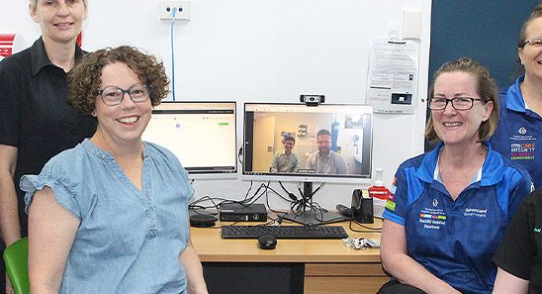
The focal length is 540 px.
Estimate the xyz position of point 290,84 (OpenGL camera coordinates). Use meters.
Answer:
(0.10, 0.31, -2.74)

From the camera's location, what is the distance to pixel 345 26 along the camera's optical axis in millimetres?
2730

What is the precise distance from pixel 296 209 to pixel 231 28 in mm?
959

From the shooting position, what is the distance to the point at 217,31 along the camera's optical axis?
2.70 metres

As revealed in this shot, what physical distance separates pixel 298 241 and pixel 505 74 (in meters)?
1.46

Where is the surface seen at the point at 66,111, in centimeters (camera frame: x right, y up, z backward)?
(-69, 12, -180)

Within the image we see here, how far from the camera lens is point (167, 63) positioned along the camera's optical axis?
2693 mm

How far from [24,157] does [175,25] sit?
116cm

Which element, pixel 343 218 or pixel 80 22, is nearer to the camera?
pixel 80 22

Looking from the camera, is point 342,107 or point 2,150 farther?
point 342,107

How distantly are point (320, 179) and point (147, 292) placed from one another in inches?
48.2

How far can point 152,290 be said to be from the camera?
4.79ft

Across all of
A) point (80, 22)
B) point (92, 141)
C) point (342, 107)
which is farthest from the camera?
point (342, 107)

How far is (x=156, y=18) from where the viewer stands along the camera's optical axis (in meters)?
2.67

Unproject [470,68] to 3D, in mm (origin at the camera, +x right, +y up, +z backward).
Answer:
(659, 259, -1823)

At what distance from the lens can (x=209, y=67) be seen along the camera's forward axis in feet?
8.92

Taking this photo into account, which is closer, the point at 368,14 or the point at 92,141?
the point at 92,141

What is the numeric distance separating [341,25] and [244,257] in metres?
1.33

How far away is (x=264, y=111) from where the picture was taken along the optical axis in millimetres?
2510

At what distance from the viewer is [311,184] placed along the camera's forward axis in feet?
8.57

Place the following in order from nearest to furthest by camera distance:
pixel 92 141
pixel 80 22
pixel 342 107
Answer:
pixel 92 141, pixel 80 22, pixel 342 107

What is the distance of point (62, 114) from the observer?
180cm

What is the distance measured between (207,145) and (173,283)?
3.47 ft
